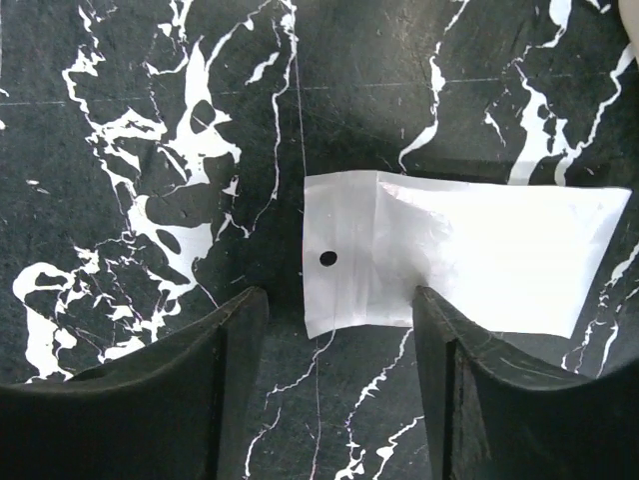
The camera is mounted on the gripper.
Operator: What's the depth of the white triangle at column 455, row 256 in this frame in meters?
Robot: Looks like 0.142 m.
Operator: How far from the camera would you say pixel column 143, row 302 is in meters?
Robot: It's 0.158 m away.
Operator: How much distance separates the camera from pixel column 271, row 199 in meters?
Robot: Around 0.139 m.
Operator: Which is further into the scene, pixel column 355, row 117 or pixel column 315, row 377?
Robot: The more distant is pixel column 315, row 377.
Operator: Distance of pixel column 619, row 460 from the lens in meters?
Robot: Estimated at 0.037 m.
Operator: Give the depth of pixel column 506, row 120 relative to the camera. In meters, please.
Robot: Maybe 0.125 m.
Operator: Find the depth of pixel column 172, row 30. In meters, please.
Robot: Estimated at 0.120 m.
